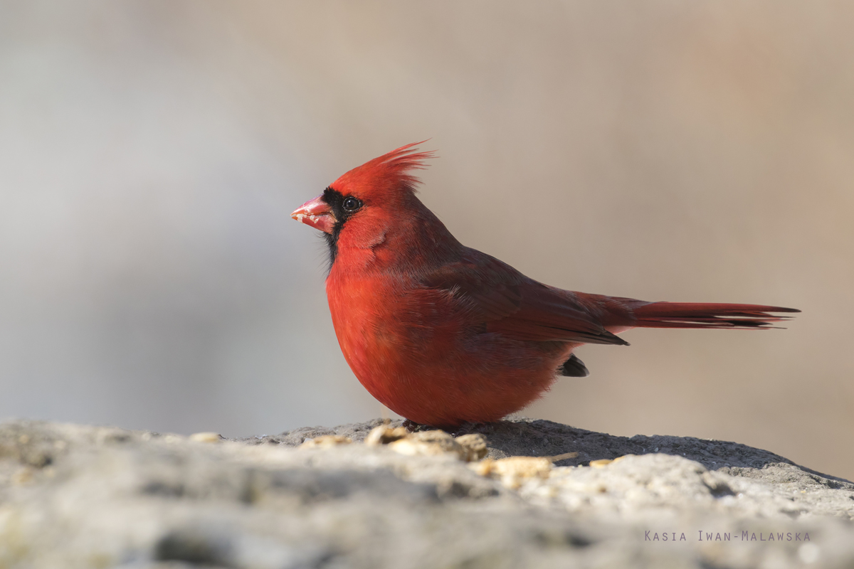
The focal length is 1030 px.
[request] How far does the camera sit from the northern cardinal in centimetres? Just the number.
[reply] 42.1
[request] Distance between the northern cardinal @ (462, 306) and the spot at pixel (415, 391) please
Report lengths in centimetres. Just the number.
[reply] 4.1
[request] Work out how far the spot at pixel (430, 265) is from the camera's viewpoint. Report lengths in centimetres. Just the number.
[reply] 42.8
